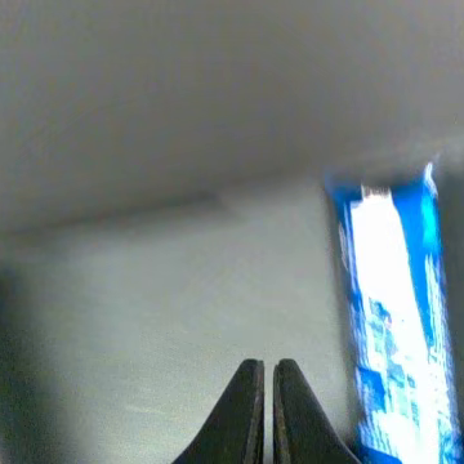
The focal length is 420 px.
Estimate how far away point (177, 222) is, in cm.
18.8
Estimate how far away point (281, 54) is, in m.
0.198
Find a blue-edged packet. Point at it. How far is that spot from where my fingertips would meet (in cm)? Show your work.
Where the fingertips would meet: pixel (262, 380), depth ≈ 9.5 cm
Blue-edged packet: pixel (387, 217), depth ≈ 19.5 cm
Ahead = object depth - fingertip depth = 19.5 - 9.5 = 10.0 cm
Right of the fingertips ≈ 5.7 cm
Down from the fingertips ≈ -4.1 cm
Distance = √(ahead² + right² + down²) = √(10.0² + 5.7² + (-4.1)²) = 12.2 cm
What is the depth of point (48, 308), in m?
0.173
